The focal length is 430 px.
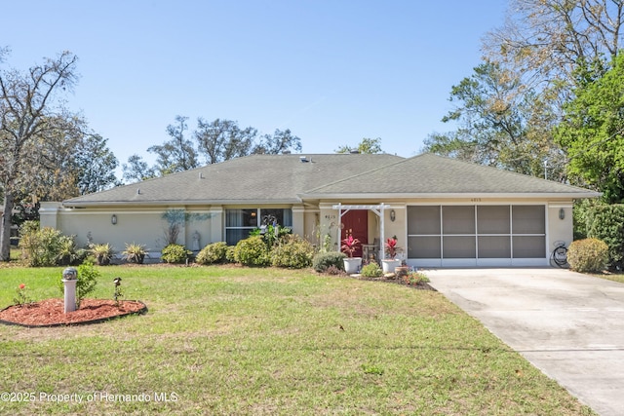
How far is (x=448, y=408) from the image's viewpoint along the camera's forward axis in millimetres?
3996

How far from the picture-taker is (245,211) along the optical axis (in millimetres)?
17562

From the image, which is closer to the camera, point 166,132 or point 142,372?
point 142,372

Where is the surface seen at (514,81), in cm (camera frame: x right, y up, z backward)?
(1107, 694, -2338)

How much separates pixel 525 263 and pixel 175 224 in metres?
13.2

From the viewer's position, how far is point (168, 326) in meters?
6.76

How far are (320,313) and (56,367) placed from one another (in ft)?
13.7

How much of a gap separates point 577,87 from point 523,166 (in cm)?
1124

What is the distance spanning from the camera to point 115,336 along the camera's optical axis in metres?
6.22

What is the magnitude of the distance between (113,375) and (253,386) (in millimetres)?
1605

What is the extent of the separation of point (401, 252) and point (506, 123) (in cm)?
2420

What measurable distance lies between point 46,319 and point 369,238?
11064mm

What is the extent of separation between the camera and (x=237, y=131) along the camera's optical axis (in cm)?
4553

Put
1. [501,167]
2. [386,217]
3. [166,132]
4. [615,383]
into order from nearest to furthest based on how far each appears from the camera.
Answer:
[615,383] → [386,217] → [501,167] → [166,132]

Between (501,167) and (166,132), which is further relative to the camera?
(166,132)

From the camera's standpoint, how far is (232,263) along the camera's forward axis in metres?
15.9

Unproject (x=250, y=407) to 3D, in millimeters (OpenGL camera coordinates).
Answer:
(-579, -1871, -3998)

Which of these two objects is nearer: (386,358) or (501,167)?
(386,358)

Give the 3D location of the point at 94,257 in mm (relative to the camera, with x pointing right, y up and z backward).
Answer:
(-8289, -1891, -16250)

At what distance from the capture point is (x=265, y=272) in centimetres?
1362

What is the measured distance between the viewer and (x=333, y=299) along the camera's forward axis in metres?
9.08

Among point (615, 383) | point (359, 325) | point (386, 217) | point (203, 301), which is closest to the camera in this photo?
point (615, 383)

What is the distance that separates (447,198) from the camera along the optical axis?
14438 millimetres
